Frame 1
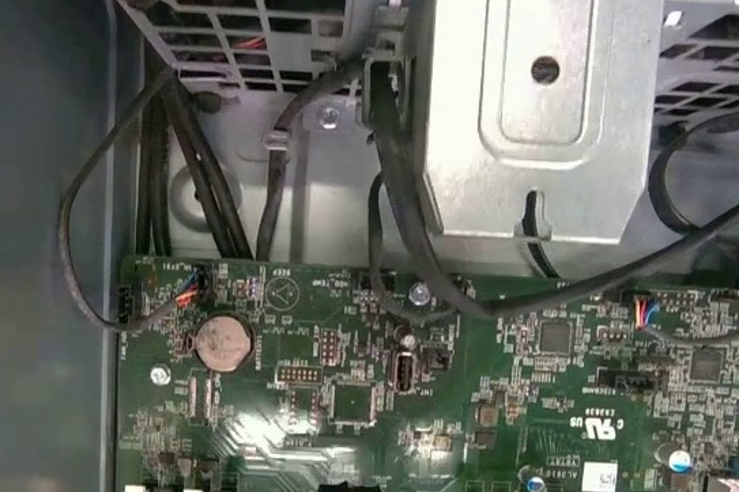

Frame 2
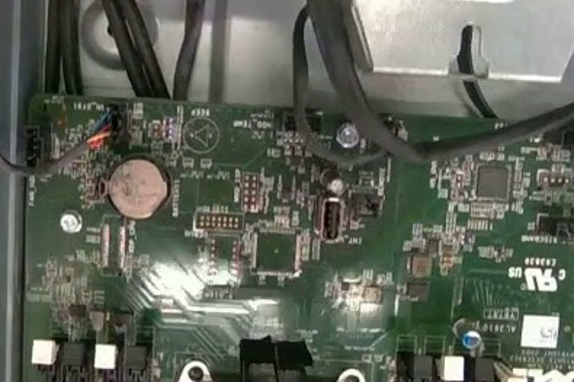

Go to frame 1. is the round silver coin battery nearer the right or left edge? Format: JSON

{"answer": "left"}

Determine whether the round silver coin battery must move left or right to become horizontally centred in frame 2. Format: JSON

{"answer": "right"}

